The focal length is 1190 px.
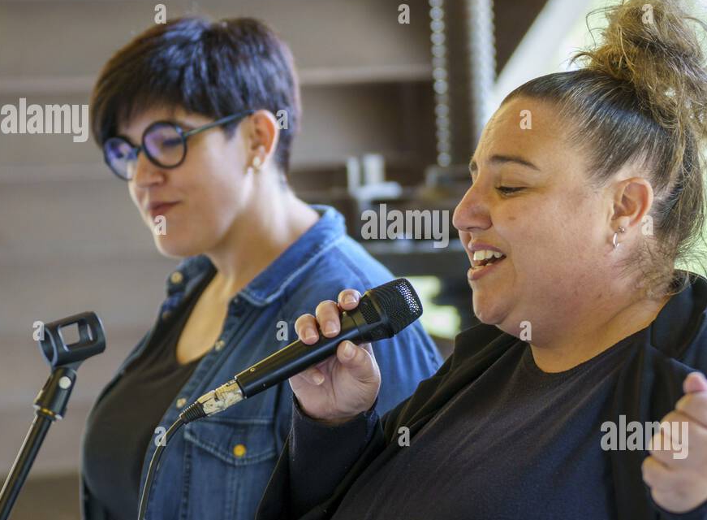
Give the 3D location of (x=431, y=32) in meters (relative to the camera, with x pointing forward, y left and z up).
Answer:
(3.76, -0.25, 0.72)

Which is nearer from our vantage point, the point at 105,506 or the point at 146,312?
the point at 105,506

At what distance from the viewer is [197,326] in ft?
6.50

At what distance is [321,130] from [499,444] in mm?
2695

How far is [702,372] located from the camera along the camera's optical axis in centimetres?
114

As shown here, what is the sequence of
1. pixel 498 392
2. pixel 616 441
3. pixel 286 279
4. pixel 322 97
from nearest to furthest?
pixel 616 441, pixel 498 392, pixel 286 279, pixel 322 97

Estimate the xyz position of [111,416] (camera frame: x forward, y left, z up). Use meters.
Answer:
(1.87, 0.38, -0.24)

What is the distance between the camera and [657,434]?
94cm

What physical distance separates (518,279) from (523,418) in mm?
148

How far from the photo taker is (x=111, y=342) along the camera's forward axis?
13.7 ft

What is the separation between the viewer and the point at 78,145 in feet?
12.6

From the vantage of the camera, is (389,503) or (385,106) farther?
(385,106)

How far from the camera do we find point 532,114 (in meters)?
1.30

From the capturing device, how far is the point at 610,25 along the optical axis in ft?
4.60

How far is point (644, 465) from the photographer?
3.10 ft

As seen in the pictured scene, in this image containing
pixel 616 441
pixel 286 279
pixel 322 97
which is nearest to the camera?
pixel 616 441

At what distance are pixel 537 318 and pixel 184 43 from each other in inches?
33.9

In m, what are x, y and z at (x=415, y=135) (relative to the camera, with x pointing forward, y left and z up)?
(3.87, -0.20, 0.40)

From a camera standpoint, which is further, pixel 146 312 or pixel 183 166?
pixel 146 312

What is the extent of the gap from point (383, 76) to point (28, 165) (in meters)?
1.14

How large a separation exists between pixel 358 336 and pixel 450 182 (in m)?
1.48

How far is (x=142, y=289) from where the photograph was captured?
4.09 m

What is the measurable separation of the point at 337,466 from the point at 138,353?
710 millimetres
